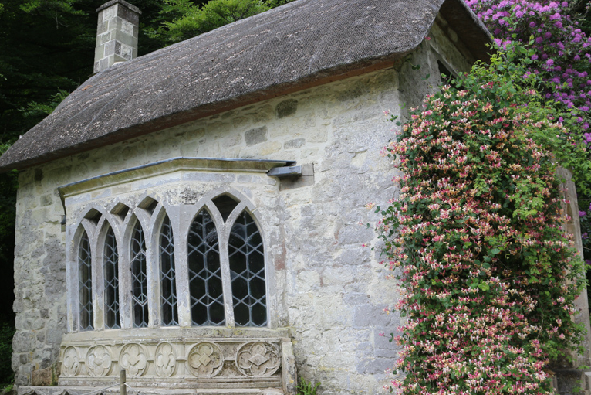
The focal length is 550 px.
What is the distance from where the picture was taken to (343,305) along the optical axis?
519cm

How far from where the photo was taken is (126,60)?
1088cm

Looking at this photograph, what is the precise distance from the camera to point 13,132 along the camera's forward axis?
11.6 metres

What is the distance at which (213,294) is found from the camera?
18.0 feet

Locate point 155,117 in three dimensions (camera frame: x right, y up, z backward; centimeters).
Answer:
(-157, 90, -611)

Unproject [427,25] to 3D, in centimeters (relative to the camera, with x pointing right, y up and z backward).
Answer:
(124, 162, -518)

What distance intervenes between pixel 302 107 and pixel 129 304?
277cm

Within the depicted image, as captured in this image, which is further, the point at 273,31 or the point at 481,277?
the point at 273,31

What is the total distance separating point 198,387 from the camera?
498 cm

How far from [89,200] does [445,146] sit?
159 inches

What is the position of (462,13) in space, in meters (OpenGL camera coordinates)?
(2.00, 2.20, -6.62)

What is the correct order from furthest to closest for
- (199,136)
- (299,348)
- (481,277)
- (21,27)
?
(21,27) → (199,136) → (299,348) → (481,277)

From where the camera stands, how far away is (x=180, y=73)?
7006mm

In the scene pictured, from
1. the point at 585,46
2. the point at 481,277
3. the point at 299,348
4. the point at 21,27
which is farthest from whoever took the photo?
the point at 21,27

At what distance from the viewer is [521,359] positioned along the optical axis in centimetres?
398

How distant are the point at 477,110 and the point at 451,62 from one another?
2.90 m

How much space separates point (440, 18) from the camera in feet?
22.1

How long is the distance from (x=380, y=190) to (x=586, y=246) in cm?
747

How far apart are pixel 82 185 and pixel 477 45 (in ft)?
18.0

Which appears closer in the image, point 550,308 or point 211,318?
point 550,308

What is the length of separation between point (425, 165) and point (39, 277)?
227 inches

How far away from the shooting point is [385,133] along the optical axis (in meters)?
5.23

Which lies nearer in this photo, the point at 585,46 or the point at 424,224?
the point at 424,224
